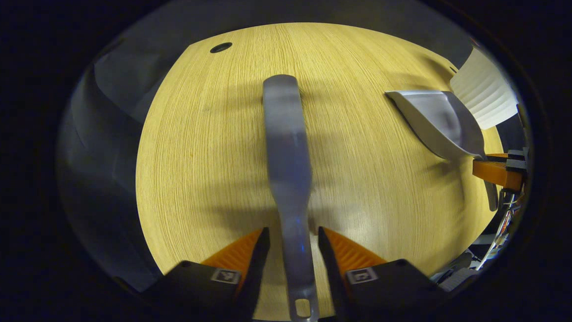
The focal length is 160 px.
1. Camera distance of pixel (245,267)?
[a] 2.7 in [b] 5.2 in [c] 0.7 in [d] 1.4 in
[a]
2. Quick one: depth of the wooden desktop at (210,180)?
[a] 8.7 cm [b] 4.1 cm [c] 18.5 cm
[c]
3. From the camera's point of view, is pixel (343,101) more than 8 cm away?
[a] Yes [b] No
[a]
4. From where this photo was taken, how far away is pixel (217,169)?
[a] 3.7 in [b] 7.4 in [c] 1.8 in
[b]
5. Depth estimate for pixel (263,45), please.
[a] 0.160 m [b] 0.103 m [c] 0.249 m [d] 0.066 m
[c]
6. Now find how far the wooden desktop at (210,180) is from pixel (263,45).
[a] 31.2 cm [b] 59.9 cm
[a]
